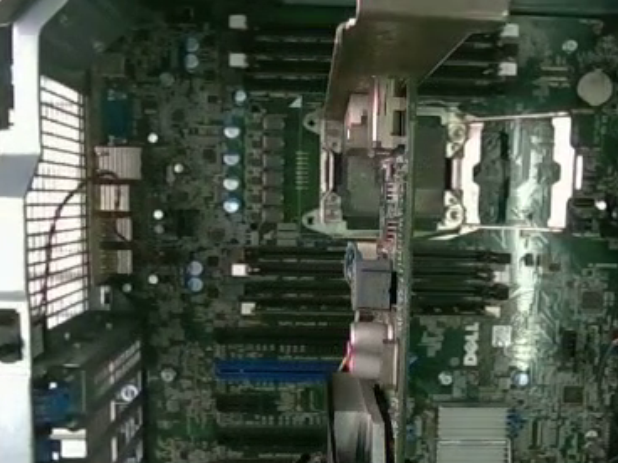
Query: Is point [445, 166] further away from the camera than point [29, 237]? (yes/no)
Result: Yes.
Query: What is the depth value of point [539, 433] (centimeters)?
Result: About 38.8 cm.
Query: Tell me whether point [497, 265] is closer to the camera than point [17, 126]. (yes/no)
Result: No.
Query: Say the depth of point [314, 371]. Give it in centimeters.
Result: About 38.5 cm.
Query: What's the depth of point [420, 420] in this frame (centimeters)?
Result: About 38.7 cm.
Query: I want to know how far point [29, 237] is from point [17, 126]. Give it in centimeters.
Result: About 4.2 cm.
